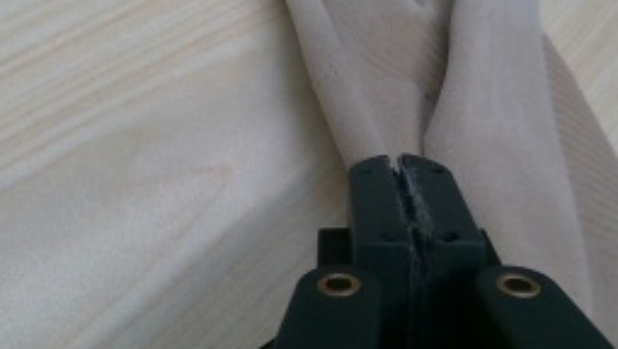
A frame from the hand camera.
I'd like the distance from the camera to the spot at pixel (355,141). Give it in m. About 0.125 m
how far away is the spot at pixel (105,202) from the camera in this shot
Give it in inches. About 5.0 in
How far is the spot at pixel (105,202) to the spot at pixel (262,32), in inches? About 2.5 in
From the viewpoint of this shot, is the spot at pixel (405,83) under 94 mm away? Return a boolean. False
